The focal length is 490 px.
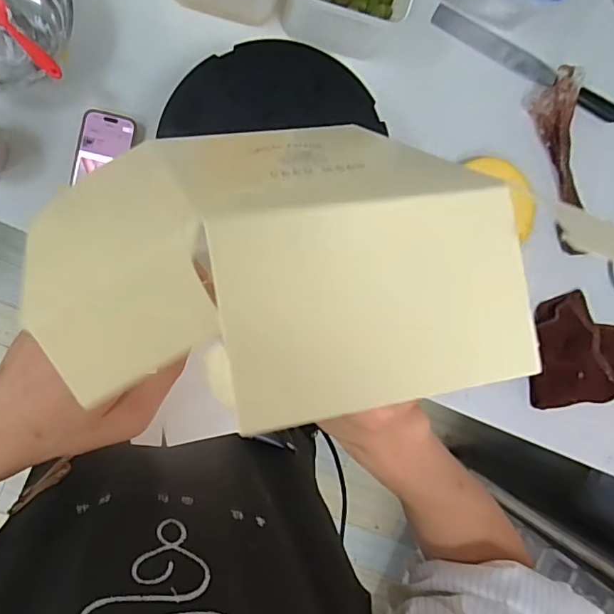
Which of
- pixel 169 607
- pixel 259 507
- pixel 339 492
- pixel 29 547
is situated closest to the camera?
pixel 169 607

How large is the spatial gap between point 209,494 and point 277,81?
0.450 m

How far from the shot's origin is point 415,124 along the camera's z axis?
2.564 ft

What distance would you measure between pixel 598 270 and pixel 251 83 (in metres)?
0.579

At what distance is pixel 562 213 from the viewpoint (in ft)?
2.642

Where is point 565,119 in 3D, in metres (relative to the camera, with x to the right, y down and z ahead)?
(0.340, -0.260, 0.780)

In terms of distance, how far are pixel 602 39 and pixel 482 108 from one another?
20.4 cm

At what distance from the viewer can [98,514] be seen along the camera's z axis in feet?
0.974

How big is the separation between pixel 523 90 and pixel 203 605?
2.573ft

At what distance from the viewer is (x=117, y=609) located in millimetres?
239

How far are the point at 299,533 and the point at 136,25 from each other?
668 millimetres

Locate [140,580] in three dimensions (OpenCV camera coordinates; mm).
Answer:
(-96, 153, 259)

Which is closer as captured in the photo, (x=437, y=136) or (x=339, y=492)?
(x=339, y=492)

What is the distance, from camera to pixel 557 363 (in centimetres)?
81.2

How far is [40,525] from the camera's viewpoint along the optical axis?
0.960 ft

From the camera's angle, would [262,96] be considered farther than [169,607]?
Yes

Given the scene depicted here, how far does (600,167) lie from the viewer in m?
0.845

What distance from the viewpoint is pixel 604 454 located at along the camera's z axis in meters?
0.851

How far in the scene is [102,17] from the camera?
2.065ft

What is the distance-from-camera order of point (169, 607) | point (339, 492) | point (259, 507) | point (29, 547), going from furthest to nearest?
point (339, 492) > point (259, 507) > point (29, 547) > point (169, 607)

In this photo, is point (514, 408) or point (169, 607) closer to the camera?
point (169, 607)

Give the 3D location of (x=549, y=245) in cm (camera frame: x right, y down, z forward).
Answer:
(33.5, -9.0, 81.5)

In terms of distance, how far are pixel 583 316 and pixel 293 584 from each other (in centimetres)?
66.8
